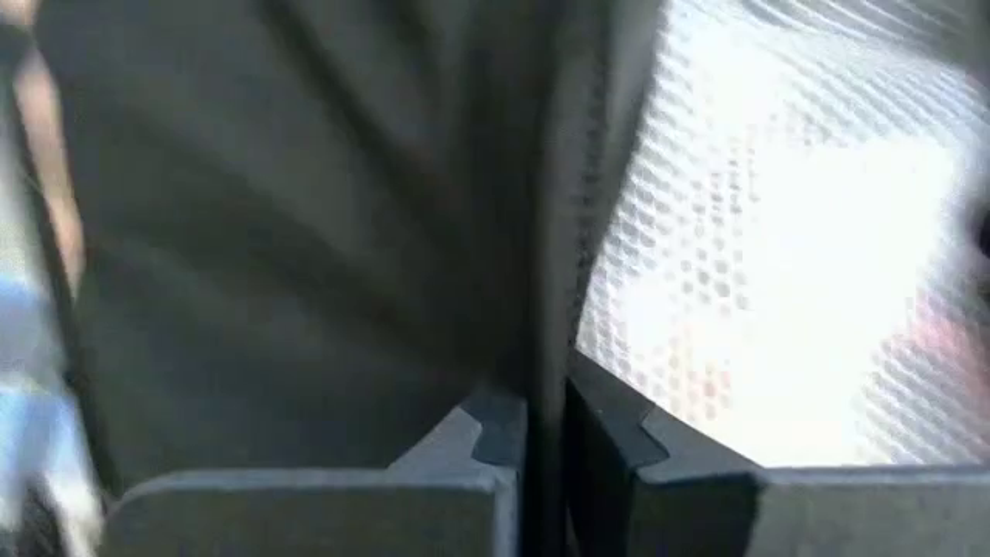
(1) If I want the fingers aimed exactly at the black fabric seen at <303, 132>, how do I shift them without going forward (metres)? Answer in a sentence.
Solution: Before approaching the black fabric seen at <303, 132>, the arm must first move 0.073 m to the left and 0.044 m up.
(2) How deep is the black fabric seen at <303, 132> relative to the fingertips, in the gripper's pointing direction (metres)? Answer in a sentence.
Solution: Only counting the approach direction, the black fabric seen at <303, 132> is forward of the fingertip plane by 0.073 m.
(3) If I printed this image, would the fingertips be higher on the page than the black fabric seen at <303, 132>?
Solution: No.
